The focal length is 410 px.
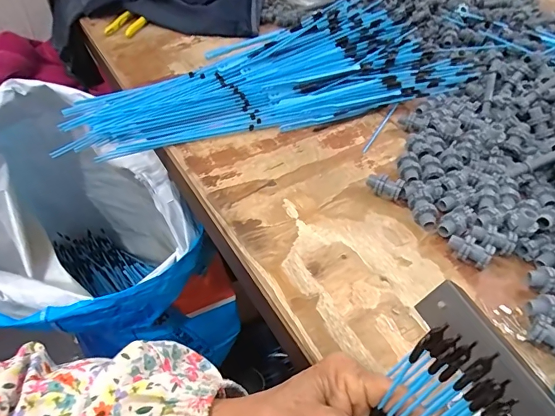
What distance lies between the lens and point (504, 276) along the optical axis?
39.3 centimetres

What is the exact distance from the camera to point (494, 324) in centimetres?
35.4

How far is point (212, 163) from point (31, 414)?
30.3cm

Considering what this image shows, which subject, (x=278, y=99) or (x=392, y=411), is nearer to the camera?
(x=392, y=411)

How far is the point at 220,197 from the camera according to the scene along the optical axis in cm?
44.3

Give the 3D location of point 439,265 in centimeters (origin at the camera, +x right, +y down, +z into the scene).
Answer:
(15.2, 5.4, 39.6)

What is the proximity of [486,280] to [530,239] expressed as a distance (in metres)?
0.065

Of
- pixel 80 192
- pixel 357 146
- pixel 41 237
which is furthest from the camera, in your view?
pixel 80 192

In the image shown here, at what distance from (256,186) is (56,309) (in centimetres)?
31.7

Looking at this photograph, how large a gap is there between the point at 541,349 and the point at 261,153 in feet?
1.097

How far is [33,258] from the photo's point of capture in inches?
28.48

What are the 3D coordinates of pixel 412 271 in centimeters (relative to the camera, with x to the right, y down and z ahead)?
(12.5, 5.9, 39.1)

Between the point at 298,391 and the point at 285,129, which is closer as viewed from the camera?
the point at 298,391

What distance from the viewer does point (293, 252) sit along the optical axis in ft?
1.302

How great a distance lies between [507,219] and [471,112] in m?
0.202

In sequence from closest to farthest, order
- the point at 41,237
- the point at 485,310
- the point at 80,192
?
1. the point at 485,310
2. the point at 41,237
3. the point at 80,192

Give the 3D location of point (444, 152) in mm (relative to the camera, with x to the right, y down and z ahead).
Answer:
(196, -66, 498)

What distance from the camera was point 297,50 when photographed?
0.582 meters

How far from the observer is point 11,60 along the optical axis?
3.255ft

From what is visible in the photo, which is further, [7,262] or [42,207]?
[42,207]

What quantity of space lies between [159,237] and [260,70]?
579 millimetres

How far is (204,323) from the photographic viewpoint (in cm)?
71.6

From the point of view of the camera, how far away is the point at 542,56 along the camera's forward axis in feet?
1.938
